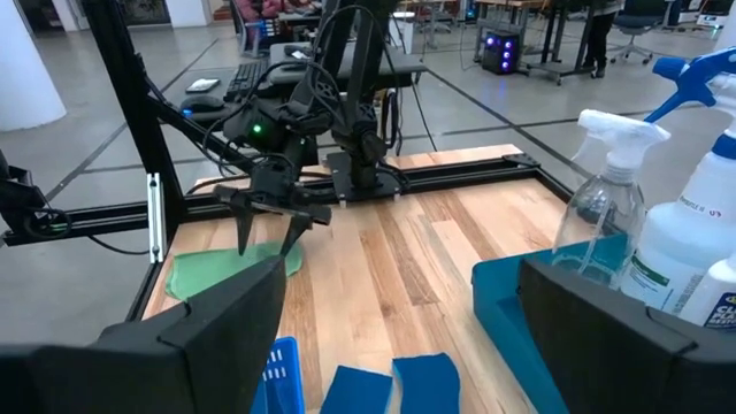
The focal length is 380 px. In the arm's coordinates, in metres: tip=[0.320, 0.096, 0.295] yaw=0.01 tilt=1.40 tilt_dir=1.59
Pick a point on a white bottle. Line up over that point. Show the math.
White bottle: pixel (708, 311)
Spot straight below the gripper: below the picture
Error right in the picture ≈ 0.293 m
Error up in the picture ≈ 0.161 m
Picture right, in the arm's axes = (cos(yaw), sin(yaw)) = (cos(0.01), sin(0.01)) = (1.000, 0.010)
Picture up, in the arm's axes = (-sin(yaw), cos(yaw)) = (-0.010, 1.000)
Move = error right * picture right + error up * picture up = 0.293 * (1.000, 0.010) + 0.161 * (-0.010, 1.000) = (0.291, 0.164) m
Goal = tip + move = (0.320, 0.096) + (0.291, 0.164) = (0.611, 0.260) m
Length of the move = sqrt(0.291^2 + 0.164^2) = 0.334 m
Lined up before moving (within 0.02 m)? 0.334 >= 0.02, so no
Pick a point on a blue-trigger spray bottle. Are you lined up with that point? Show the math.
Blue-trigger spray bottle: pixel (688, 231)
Spot straight below the gripper: below the picture
Error right in the picture ≈ 0.296 m
Error up in the picture ≈ 0.217 m
Picture right, in the arm's axes = (cos(yaw), sin(yaw)) = (cos(0.01), sin(0.01)) = (1.000, 0.010)
Picture up, in the arm's axes = (-sin(yaw), cos(yaw)) = (-0.010, 1.000)
Move = error right * picture right + error up * picture up = 0.296 * (1.000, 0.010) + 0.217 * (-0.010, 1.000) = (0.294, 0.220) m
Goal = tip + move = (0.320, 0.096) + (0.294, 0.220) = (0.614, 0.316) m
Length of the move = sqrt(0.294^2 + 0.220^2) = 0.367 m
Lined up (within 0.02 m)? 0.367 >= 0.02, so no
